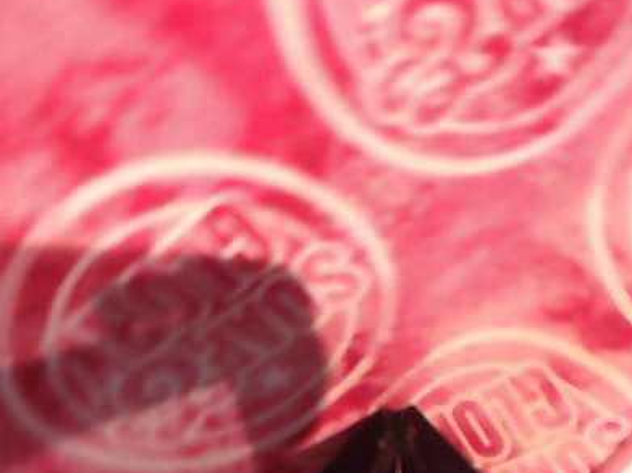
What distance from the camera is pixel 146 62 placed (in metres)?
0.116

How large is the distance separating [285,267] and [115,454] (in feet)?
0.148

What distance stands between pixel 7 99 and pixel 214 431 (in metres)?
0.064

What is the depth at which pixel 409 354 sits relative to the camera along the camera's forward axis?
132 mm

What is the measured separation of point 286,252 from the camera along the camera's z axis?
0.409 ft

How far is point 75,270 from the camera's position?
4.75 inches

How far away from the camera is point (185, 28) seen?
11.5 centimetres

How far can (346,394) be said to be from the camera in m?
0.131

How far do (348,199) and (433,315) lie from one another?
0.027 meters

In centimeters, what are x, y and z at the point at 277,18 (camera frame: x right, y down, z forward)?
(-0.6, -3.4, 11.6)

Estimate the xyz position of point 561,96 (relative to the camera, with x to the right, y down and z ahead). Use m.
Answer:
(0.043, -0.025, 0.126)

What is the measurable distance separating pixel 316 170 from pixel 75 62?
0.040 metres

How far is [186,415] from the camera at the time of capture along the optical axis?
13.0cm

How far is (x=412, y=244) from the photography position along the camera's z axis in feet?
0.420

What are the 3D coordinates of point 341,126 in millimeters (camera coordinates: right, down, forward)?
(4, -18, 122)

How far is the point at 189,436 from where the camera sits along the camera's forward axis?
5.14 inches

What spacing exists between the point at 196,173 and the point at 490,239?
53 mm

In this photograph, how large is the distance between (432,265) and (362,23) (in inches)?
1.68
